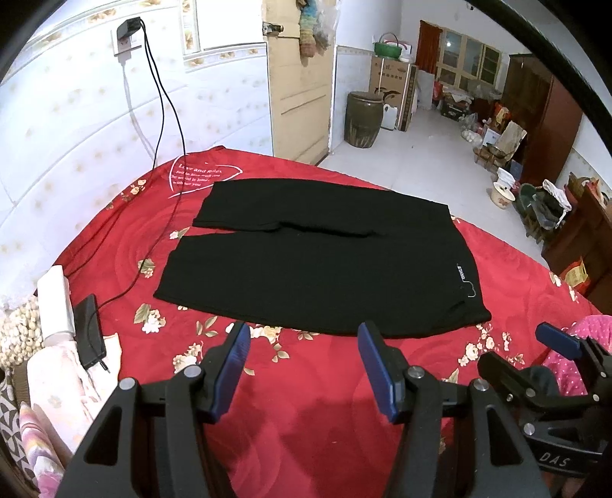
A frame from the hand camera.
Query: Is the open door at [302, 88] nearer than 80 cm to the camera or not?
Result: Nope.
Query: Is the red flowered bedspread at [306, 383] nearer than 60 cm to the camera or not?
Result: Yep.
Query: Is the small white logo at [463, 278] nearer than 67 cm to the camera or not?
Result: Yep.
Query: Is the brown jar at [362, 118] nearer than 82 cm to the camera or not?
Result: Nope.
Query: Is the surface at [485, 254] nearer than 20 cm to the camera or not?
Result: Nope.
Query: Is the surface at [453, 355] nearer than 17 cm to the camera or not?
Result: Nope.
